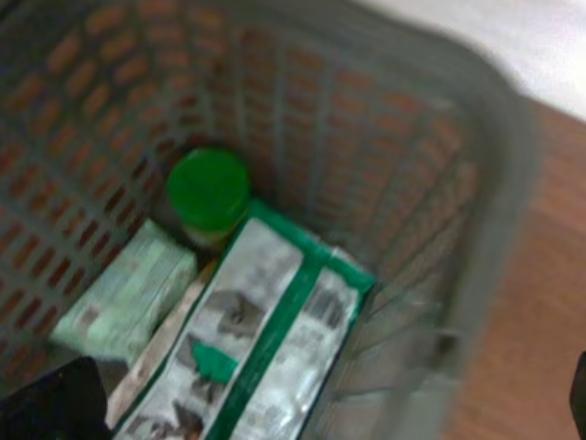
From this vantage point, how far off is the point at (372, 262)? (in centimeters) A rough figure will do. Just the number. 45
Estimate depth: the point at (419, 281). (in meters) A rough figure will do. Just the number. 0.27
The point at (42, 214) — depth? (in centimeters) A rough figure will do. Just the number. 35
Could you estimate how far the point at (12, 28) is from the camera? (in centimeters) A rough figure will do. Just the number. 27
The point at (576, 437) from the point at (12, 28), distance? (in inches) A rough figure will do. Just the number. 21
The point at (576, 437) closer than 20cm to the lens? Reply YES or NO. NO
